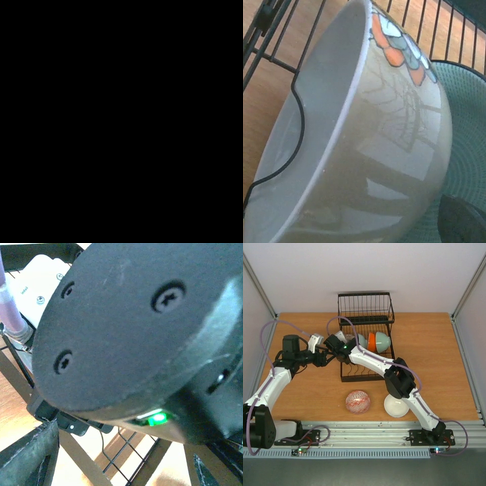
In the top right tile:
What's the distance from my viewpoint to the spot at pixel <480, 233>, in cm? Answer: ~7.6 cm.
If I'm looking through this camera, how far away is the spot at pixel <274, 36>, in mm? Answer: ~179 mm.
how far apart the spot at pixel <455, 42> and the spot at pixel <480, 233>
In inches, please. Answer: ~9.5 in.
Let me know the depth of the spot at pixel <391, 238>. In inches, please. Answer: ~3.7 in.
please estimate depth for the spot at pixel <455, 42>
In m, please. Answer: ~0.282 m.
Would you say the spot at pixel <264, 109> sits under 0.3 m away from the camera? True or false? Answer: True.
